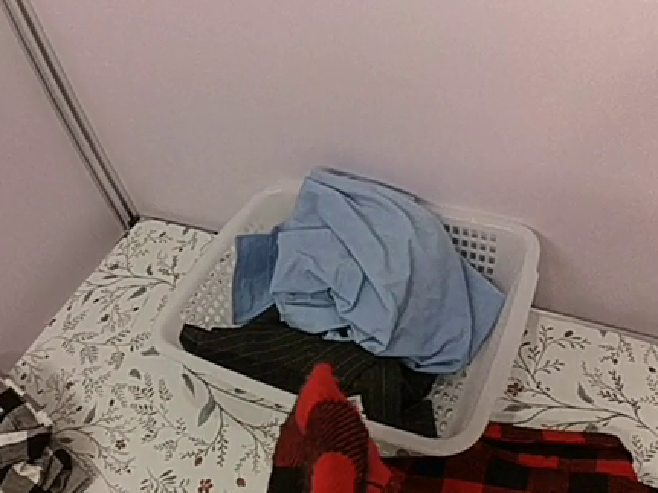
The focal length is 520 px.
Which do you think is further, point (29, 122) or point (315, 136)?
point (29, 122)

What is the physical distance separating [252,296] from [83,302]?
31.6 cm

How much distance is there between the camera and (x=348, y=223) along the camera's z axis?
1.730 feet

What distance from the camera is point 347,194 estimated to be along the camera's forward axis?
549 millimetres

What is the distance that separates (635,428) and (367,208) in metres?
0.35

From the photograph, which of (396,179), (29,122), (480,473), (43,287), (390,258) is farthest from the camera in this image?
(43,287)

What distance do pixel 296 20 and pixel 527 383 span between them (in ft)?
1.40

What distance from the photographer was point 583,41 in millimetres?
355

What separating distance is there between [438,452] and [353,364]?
0.14 meters

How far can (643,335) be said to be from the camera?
51.7cm

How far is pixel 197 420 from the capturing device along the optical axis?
544mm

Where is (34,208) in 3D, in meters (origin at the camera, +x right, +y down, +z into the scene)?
(-0.457, -0.065, 0.721)

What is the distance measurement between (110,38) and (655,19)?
602 mm

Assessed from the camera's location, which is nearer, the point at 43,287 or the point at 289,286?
the point at 289,286

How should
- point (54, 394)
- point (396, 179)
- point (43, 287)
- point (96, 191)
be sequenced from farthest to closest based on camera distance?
point (96, 191), point (43, 287), point (54, 394), point (396, 179)

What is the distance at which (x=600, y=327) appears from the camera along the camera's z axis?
20.59 inches

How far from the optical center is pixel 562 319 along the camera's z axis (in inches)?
21.23

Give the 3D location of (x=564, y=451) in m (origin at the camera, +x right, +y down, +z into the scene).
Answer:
(0.216, 0.184, 0.417)

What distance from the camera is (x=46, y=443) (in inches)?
19.56

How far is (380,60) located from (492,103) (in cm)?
10.9

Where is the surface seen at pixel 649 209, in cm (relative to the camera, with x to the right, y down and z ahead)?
(29.6, -3.8, 42.0)

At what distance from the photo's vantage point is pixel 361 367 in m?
0.48

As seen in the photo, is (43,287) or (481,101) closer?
(481,101)
